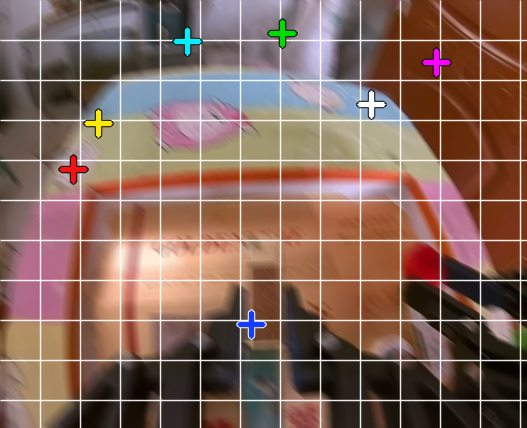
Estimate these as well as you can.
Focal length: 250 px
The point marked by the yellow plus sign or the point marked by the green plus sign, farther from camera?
the point marked by the green plus sign

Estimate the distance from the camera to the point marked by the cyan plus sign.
117.8 cm

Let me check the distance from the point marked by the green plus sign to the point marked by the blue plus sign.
187.3 cm

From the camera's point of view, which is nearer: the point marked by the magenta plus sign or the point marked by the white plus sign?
the point marked by the white plus sign

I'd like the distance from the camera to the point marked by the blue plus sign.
10.3 cm

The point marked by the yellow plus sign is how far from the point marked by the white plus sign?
43.5 cm

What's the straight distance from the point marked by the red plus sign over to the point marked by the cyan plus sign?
140.7 cm

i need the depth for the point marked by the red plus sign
21.1 cm

